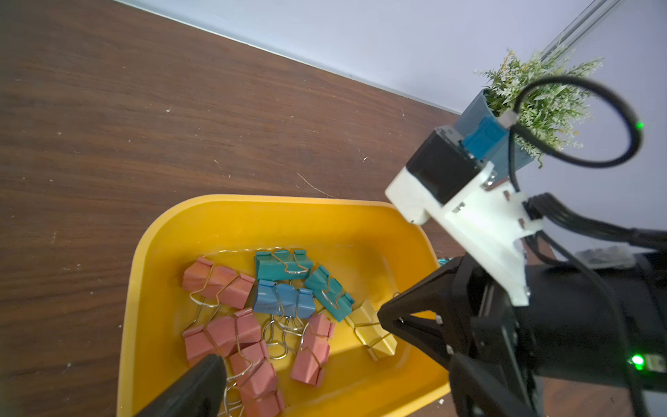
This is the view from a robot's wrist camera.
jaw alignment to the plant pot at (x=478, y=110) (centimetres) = 22.2 to the right, 7.4 up
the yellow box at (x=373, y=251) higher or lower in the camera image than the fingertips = higher
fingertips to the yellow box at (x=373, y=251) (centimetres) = 20.6
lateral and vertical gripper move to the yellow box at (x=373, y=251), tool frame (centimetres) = 5.0 to the right, 7.1 down
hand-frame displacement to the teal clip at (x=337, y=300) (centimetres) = 0.3 to the right, 7.7 down, 11.3 forward
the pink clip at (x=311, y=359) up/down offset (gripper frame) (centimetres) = 9.4 down
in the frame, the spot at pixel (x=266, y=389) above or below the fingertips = below
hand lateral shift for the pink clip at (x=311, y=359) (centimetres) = 1.9 to the left
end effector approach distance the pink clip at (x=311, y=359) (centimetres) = 6.6
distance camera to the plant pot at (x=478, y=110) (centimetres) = 36.0
